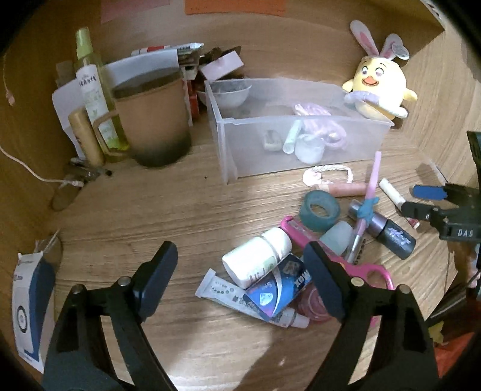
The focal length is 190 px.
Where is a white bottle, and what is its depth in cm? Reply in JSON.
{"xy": [256, 261], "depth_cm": 12.0}
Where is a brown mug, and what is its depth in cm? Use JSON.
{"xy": [150, 120], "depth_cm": 17.5}
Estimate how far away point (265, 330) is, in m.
0.11
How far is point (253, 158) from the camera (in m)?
0.19
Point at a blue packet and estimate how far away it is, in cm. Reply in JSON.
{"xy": [279, 288], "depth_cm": 11.2}
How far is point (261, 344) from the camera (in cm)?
10.1
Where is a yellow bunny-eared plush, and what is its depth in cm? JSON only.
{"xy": [378, 90], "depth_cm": 27.7}
